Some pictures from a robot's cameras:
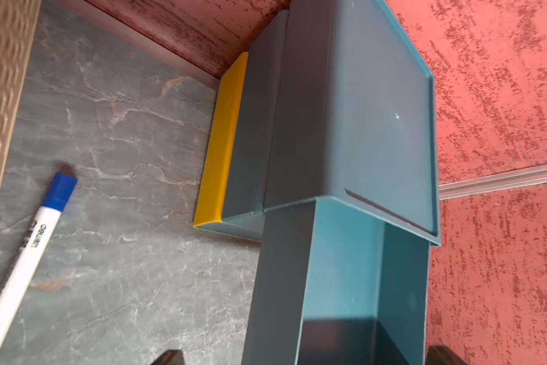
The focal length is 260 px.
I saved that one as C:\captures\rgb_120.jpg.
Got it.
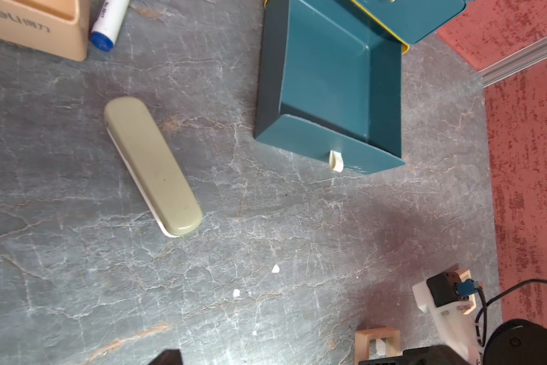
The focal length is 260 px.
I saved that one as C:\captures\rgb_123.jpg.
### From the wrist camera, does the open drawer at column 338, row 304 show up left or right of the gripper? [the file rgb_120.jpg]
Right.

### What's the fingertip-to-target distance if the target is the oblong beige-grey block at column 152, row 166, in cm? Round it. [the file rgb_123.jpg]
17 cm.

